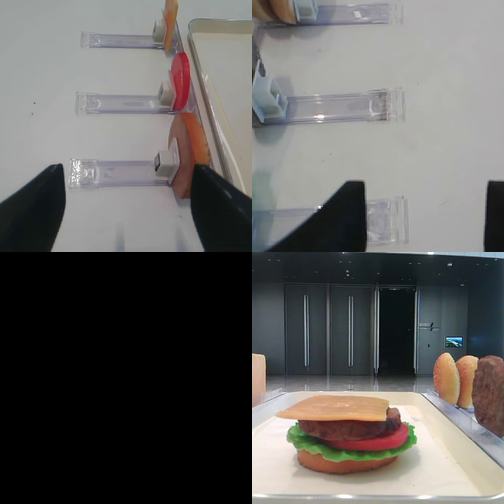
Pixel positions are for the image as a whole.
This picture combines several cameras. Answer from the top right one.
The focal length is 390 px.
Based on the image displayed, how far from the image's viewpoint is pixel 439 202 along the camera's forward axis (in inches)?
13.35

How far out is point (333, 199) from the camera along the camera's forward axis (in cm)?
10.6

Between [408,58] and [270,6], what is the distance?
16.0 cm

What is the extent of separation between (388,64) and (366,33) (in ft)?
0.20

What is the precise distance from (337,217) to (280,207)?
27.3 cm

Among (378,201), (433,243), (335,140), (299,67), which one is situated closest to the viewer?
(433,243)

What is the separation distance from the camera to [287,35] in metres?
0.49

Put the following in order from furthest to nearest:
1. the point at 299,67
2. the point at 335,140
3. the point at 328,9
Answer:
the point at 328,9 > the point at 299,67 > the point at 335,140

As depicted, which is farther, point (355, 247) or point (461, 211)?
point (461, 211)

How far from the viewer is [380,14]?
498 mm

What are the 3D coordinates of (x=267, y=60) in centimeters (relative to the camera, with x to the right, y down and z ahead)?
(-12.3, -7.3, 46.6)

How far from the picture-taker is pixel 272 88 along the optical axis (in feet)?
1.30

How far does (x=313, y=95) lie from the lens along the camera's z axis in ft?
1.40

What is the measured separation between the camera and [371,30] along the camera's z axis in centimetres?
48.2

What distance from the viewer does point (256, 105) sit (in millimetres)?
386

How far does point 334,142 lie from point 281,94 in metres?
0.08

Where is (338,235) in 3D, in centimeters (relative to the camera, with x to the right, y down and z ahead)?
(-0.9, 2.5, 9.2)

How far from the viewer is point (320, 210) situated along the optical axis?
100 millimetres

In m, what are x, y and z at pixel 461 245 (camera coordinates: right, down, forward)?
(0.068, 0.097, 0.315)

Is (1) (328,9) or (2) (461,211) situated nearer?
(2) (461,211)

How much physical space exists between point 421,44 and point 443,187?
18.9cm

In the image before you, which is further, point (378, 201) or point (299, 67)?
point (299, 67)

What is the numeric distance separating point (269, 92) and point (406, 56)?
0.512 feet
